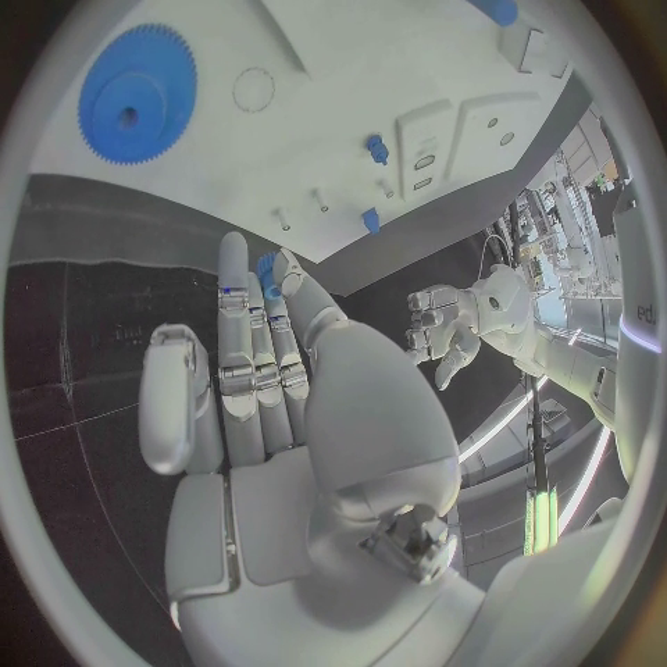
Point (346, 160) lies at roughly 0.137 m from the camera.
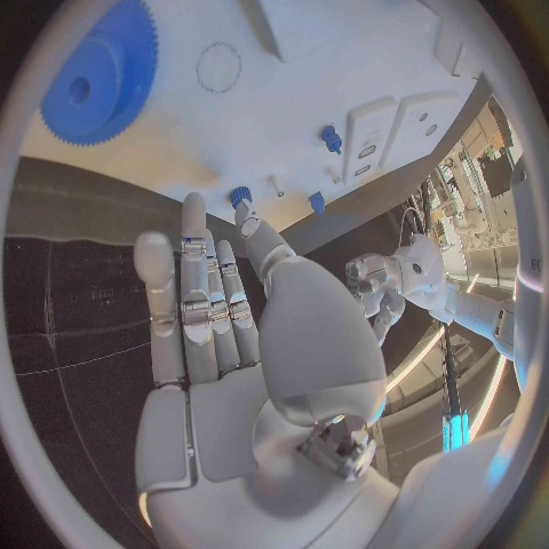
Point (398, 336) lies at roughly 0.922 m from the camera.
